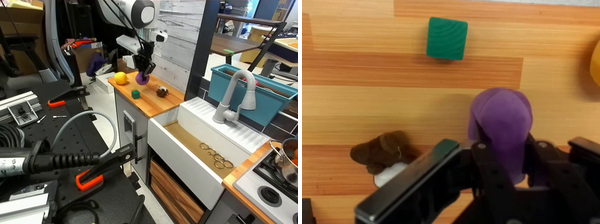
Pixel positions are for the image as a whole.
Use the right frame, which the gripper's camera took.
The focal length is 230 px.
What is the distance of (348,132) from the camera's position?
24.1cm

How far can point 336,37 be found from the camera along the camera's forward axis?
0.693ft

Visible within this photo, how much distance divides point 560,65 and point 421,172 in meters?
0.187

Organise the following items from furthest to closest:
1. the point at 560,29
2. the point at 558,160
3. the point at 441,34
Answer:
the point at 560,29
the point at 441,34
the point at 558,160

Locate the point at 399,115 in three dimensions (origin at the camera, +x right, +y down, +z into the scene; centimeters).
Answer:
(-5.2, 0.4, 23.8)

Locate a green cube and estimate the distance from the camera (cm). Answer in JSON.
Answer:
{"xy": [447, 39], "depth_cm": 18.3}

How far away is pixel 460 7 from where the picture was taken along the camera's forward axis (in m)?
0.207

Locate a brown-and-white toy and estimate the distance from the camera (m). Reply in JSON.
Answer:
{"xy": [385, 153], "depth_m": 0.223}

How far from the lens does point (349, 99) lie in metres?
0.230

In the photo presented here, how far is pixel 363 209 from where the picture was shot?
0.085m

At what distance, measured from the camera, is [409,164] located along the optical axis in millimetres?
112

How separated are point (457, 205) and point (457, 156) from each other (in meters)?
0.182

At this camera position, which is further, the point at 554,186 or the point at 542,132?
the point at 542,132

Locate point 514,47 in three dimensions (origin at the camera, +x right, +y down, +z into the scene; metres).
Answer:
(0.060, -0.062, 0.220)

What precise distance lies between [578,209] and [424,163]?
66 mm

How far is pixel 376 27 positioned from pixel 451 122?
4.44 inches

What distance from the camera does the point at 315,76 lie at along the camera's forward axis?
22.2cm

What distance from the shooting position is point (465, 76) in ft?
0.744

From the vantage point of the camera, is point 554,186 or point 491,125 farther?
point 491,125
